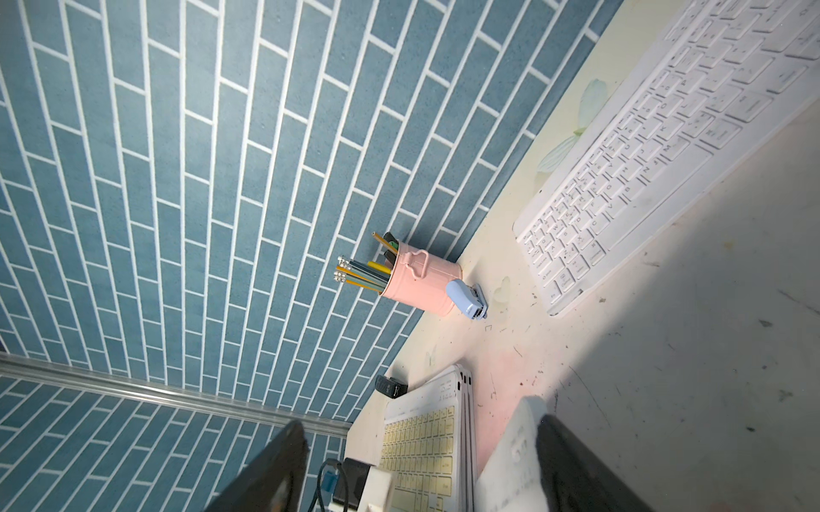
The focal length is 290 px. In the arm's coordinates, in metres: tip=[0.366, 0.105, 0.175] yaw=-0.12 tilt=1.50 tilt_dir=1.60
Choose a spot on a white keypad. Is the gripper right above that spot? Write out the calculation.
White keypad: at (665, 146)
Going straight down, the gripper lands at: (737, 508)
Error right in the picture: about 0.111 m, ignoring height (the point only appears left of the landing spot because of the viewpoint)
Error up in the picture: about 0.184 m
Picture right, in the arm's axes = (cos(yaw), sin(yaw)) = (cos(-0.12), sin(-0.12)) = (0.993, -0.120)
Picture up, in the arm's axes = (-sin(yaw), cos(yaw)) = (0.120, 0.993)
Move = error right * picture right + error up * picture up = 0.111 * (0.993, -0.120) + 0.184 * (0.120, 0.993) = (0.132, 0.169) m
New position = tip + move = (0.366, 0.105) + (0.132, 0.169) = (0.498, 0.274) m
Length of the move = sqrt(0.132^2 + 0.169^2) = 0.214 m
Lined up (within 0.02 m)? 0.214 >= 0.02, so no
